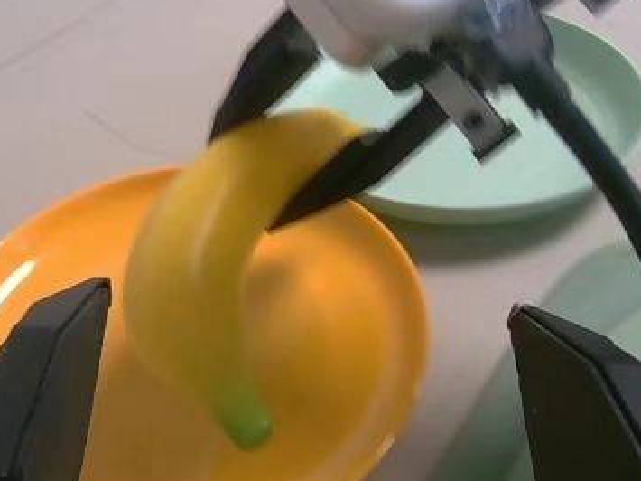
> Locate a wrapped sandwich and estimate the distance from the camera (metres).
Wrapped sandwich not found.
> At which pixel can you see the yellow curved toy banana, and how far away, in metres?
188,268, 0.23 meters
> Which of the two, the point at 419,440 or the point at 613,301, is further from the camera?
point at 613,301
